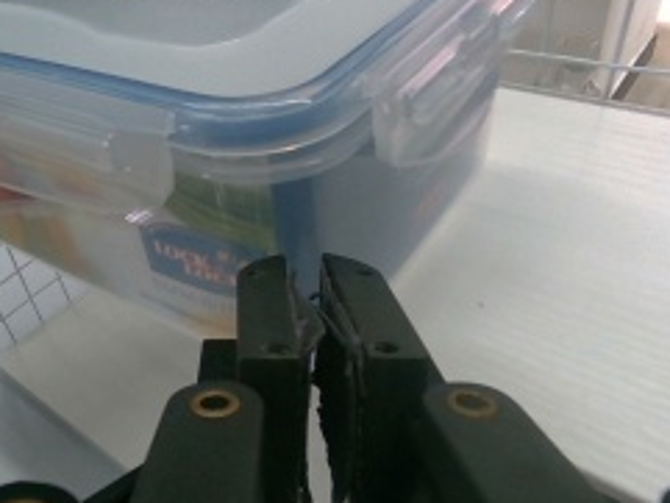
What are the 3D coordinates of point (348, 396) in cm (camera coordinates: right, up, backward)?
(0.2, -1.9, -8.1)

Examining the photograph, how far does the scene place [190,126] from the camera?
0.10 m

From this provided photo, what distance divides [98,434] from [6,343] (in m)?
0.13

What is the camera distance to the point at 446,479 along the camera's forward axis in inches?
2.51

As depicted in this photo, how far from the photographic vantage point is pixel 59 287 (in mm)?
447

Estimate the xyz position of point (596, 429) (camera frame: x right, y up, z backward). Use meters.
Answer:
(0.137, -0.095, -0.339)

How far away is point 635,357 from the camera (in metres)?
0.38

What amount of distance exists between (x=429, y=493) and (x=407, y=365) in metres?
0.01

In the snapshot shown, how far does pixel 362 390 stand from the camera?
77 mm

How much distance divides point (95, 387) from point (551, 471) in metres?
0.36

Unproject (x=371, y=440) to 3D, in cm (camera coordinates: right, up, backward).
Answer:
(0.4, -2.4, -7.8)

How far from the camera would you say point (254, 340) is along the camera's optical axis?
0.08m

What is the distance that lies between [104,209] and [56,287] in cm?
34.3

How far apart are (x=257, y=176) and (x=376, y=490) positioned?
5.3 cm

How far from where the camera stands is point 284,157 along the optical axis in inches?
3.98

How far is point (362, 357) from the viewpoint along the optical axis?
7.8 cm

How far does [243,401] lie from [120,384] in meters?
0.33

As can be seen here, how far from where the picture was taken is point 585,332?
395 mm
